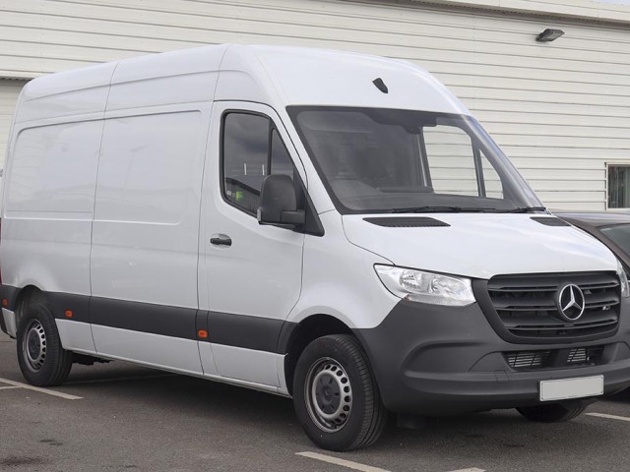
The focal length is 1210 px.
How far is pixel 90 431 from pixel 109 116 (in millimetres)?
2599

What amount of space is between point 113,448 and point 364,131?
2.53m

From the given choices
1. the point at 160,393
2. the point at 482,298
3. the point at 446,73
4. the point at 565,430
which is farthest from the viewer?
the point at 446,73

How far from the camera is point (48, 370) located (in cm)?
982

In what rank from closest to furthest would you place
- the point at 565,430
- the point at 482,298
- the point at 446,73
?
1. the point at 482,298
2. the point at 565,430
3. the point at 446,73

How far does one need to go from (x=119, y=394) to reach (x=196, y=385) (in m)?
0.74

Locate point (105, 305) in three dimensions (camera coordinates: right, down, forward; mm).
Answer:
(-1572, 522, 9070)

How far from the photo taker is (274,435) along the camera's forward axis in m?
7.72

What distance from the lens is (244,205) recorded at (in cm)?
779

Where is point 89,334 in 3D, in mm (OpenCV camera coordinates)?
(-1748, 765, 9336)

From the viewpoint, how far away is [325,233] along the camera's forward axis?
718cm

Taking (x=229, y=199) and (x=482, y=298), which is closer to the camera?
(x=482, y=298)

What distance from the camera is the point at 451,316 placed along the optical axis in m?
6.59

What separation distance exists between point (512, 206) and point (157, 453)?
2.75m

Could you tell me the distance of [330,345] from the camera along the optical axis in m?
7.05

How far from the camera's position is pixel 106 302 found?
29.7 feet

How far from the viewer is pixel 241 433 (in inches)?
306

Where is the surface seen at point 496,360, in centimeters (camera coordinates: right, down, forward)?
(101, 69, 668)

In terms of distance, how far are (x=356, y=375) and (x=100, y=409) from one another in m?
2.63

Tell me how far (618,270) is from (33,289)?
5.07 metres

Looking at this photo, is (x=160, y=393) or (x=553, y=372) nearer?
(x=553, y=372)

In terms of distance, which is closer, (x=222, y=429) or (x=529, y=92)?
(x=222, y=429)

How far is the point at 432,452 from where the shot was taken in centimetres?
712
